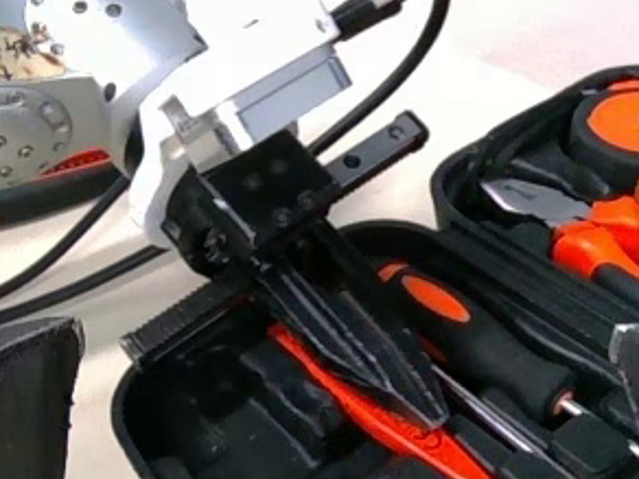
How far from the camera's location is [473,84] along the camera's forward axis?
1.434ft

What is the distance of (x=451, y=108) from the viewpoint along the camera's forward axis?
425 mm

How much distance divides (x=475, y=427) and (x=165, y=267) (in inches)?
6.25

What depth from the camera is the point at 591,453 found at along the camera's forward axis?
0.24 metres

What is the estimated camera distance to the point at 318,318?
0.27 meters

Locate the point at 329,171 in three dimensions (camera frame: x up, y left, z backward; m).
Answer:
(0.020, -0.003, -0.263)

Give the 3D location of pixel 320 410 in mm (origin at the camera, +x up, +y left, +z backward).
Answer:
(-53, 0, -269)

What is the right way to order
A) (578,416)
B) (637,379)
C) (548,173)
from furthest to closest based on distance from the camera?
1. (548,173)
2. (578,416)
3. (637,379)

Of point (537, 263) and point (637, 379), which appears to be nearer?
point (637, 379)

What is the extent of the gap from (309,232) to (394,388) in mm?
54

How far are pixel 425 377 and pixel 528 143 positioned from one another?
131mm

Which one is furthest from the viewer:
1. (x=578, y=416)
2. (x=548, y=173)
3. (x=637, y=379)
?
(x=548, y=173)

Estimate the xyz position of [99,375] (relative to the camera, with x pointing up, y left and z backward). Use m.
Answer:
(-0.051, 0.083, -0.322)

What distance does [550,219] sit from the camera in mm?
315

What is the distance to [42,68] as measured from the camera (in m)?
0.28

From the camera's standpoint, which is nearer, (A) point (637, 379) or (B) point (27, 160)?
(A) point (637, 379)

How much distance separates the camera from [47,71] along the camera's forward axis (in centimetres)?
27.6

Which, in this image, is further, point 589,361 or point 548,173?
point 548,173

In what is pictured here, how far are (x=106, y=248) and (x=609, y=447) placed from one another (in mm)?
228

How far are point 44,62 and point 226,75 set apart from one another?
0.09 metres

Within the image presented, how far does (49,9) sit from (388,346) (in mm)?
152

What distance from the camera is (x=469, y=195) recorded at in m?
0.34

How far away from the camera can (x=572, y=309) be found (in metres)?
0.28
